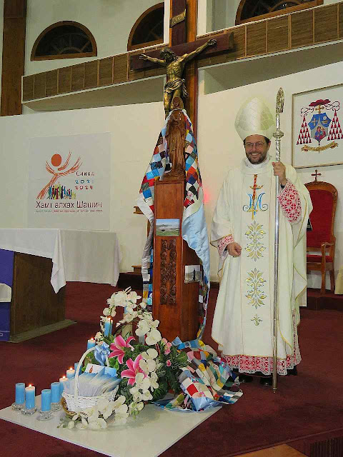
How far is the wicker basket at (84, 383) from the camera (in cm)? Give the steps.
Edge pixels: (63, 408), (118, 382)
True size ≈ 27.7 cm
Apparent size = sqrt((118 - 63)^2 + (408 - 382)^2) = 61 px
Focal length ≈ 500 px
Distance from the camera = focal length * true size / apparent size = 500 * 27.7 / 61 = 227.0 cm
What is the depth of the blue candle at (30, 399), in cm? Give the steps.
Edge pixels: (30, 385), (30, 410)
True size ≈ 11.8 cm
Apparent size = 410 - 385 = 25 px
Distance from the camera = focal length * true size / apparent size = 500 * 11.8 / 25 = 236.0 cm
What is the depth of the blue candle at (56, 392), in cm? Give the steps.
Edge pixels: (55, 382), (56, 403)
True size ≈ 10.5 cm
Apparent size = sqrt((56 - 55)^2 + (403 - 382)^2) = 21 px
Distance from the camera = focal length * true size / apparent size = 500 * 10.5 / 21 = 250.0 cm
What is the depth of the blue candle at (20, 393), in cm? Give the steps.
Edge pixels: (20, 382), (19, 405)
True size ≈ 10.7 cm
Apparent size = sqrt((20 - 19)^2 + (405 - 382)^2) = 23 px
Distance from the camera = focal length * true size / apparent size = 500 * 10.7 / 23 = 232.6 cm
